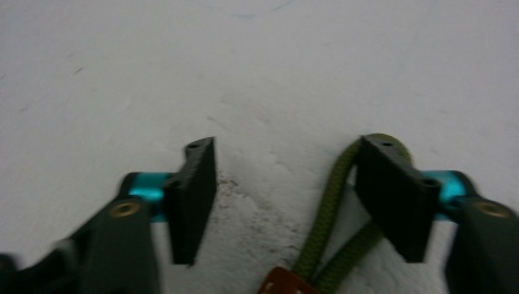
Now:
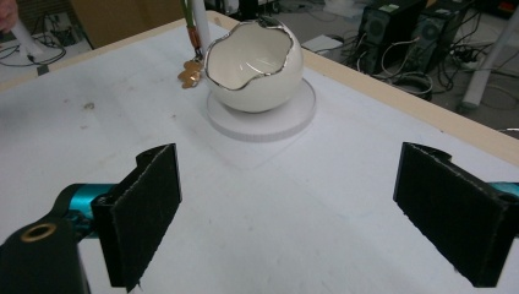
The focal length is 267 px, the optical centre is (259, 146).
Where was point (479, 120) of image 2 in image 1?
out of view
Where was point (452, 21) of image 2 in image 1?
out of view
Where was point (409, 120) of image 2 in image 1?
out of view
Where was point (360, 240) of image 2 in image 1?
[274, 40]
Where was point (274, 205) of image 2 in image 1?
[122, 23]
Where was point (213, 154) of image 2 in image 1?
out of view
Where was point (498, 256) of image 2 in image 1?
on the gripper
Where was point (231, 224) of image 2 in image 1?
[39, 68]
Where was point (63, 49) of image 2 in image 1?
out of view
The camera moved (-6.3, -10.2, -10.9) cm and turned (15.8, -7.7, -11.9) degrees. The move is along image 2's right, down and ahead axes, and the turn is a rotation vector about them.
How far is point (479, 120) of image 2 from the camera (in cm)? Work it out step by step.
In image 1: out of view, so can't triangulate
Estimated depth ~ 126.3 cm
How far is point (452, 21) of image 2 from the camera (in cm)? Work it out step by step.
In image 1: out of view, so can't triangulate
Estimated depth ~ 138.4 cm
